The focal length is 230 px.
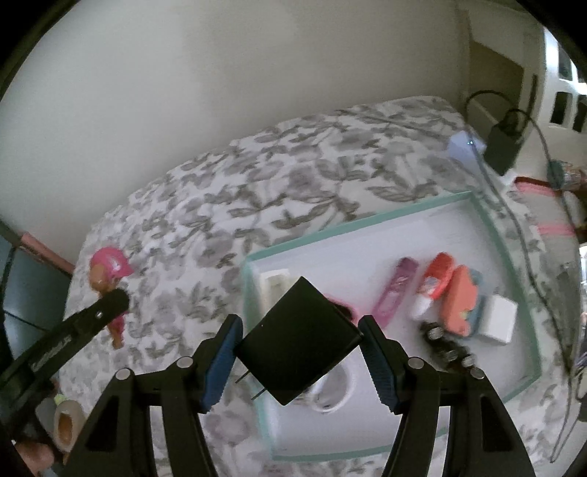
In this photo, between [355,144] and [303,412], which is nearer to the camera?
[303,412]

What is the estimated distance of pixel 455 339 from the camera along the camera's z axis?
16.1cm

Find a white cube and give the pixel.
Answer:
[499,323]

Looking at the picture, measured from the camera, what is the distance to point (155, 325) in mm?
294

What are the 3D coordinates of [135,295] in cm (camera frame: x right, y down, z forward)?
(-30.1, 6.9, 33.9)

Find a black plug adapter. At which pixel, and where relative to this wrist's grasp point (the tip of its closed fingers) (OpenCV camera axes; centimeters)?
[298, 340], offset (-0.1, 0.0, -3.1)

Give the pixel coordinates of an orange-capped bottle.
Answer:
(434,284)

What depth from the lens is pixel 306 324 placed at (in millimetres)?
99

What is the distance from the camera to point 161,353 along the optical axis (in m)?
0.269

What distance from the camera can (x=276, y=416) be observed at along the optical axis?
19.2 cm

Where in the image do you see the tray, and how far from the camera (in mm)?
[489,257], 185 mm

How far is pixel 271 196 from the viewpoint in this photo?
31.6cm

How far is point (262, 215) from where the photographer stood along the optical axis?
1.011 ft

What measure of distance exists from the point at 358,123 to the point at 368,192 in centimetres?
17.0

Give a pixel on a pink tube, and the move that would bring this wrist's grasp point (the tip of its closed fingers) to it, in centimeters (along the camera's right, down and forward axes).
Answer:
[396,294], offset (9.3, -0.3, 7.1)

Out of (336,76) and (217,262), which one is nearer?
(217,262)

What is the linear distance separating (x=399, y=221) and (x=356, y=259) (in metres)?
0.066

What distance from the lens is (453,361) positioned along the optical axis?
0.142m

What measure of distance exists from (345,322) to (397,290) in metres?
0.129

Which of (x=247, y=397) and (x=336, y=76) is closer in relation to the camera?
(x=247, y=397)

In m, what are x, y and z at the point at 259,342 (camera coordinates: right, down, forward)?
(-0.018, 0.040, 0.102)

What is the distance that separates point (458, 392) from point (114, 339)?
21.1cm
